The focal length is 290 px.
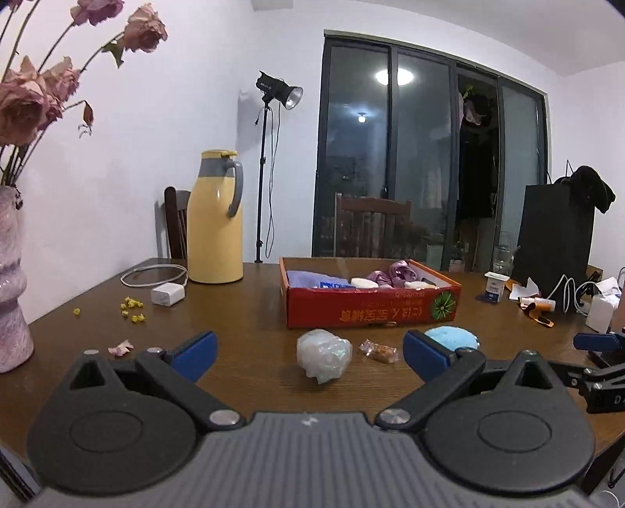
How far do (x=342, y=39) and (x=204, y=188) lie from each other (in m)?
2.189

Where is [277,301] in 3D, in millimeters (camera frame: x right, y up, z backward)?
(-69, -82, -581)

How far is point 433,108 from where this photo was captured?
6.862ft

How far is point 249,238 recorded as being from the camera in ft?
7.079

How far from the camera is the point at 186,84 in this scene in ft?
3.124

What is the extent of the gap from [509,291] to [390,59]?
2.198 metres

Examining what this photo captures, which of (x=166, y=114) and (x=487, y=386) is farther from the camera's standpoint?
(x=166, y=114)

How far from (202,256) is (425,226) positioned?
6.945 ft

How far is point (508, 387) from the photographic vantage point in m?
0.063

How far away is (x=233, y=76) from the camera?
5.279ft

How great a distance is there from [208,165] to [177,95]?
0.571 m

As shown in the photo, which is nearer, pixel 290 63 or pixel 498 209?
pixel 290 63

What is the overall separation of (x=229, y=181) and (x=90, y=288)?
419mm

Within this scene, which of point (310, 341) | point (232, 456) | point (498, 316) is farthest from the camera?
point (498, 316)

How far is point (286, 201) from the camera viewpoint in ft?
6.949

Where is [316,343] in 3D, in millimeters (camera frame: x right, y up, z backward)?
(6, -93, -320)

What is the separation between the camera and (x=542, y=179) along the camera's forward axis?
214.5 cm

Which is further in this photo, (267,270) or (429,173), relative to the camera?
(429,173)

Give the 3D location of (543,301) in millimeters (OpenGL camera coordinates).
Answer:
(540, -94, -515)

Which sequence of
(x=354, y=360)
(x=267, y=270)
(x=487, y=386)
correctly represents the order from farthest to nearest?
1. (x=267, y=270)
2. (x=354, y=360)
3. (x=487, y=386)

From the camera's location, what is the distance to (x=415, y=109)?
6.886 ft

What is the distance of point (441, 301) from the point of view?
493mm

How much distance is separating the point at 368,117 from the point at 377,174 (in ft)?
1.577
